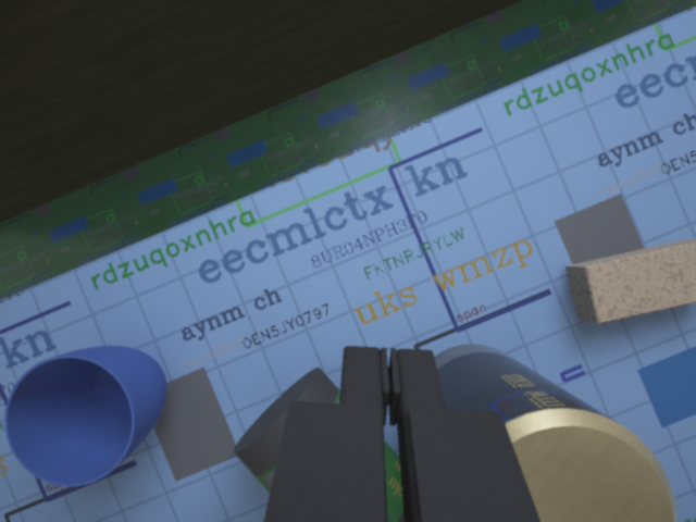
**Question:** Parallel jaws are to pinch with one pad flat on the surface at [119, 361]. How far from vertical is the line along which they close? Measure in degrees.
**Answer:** 88

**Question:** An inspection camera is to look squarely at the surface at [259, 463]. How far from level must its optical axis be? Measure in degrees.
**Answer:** 60

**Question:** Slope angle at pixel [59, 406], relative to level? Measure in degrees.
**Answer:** 79

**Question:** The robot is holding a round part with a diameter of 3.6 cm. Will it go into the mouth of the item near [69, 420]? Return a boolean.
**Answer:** true

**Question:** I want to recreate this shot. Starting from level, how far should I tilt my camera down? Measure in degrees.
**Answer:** 89

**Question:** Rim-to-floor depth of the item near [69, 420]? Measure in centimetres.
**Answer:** 5.0

